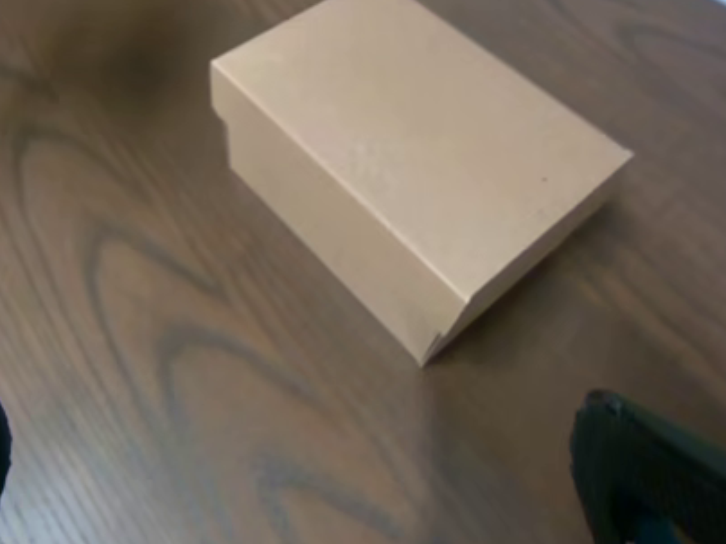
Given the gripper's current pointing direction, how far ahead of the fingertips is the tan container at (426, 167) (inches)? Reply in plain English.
Depth-wise, along the approach, the tan container at (426, 167) lies in front of the fingers by 8.2 in.
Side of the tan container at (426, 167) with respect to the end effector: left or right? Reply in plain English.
In the photo, the tan container at (426, 167) is found to the right of the gripper.
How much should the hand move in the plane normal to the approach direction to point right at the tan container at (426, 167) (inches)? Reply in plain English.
The sideways and vertical offset from the gripper's axis to the tan container at (426, 167) is 2.8 in right and 1.0 in down.
